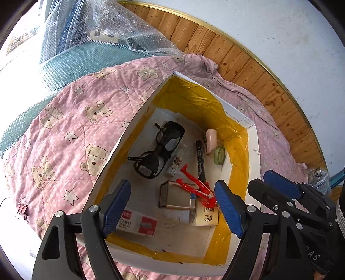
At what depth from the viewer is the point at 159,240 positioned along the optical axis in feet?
0.637

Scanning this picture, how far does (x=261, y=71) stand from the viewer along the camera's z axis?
16.77 inches

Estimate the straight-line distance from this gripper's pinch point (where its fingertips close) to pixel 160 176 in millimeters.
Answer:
125

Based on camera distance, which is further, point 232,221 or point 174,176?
point 174,176

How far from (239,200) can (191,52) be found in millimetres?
654

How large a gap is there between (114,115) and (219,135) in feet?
0.880

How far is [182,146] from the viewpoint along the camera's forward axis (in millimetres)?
299

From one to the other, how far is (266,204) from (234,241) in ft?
0.419

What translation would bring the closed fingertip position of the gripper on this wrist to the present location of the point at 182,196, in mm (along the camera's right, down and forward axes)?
(17, 48, 72)

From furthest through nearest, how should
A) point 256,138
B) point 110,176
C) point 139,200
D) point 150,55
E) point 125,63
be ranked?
1. point 150,55
2. point 125,63
3. point 256,138
4. point 139,200
5. point 110,176

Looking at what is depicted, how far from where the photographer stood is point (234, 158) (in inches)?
11.68

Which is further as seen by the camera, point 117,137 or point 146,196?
point 117,137

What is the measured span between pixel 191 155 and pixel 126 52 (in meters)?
0.506

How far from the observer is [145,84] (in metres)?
0.333

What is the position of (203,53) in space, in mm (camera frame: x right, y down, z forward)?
(145, -432, 497)

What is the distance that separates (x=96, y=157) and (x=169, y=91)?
0.675 feet

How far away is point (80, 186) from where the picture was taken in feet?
0.606

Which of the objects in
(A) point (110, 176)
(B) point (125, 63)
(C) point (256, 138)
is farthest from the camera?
(B) point (125, 63)

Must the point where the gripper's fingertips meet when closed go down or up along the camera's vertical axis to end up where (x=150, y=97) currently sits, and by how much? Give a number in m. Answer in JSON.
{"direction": "up", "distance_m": 0.106}

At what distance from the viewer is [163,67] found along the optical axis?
39.3cm

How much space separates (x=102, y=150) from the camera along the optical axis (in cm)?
22.8

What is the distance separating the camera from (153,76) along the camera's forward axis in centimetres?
34.9

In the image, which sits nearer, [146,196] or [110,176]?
[110,176]

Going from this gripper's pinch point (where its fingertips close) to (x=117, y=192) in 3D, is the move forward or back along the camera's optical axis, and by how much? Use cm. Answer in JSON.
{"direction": "back", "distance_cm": 4.0}

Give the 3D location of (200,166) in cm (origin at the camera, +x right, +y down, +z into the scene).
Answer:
(5.8, 4.3, 27.0)

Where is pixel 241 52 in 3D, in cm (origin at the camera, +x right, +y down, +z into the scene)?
(29.9, -40.8, 41.3)

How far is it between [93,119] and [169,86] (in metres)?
0.179
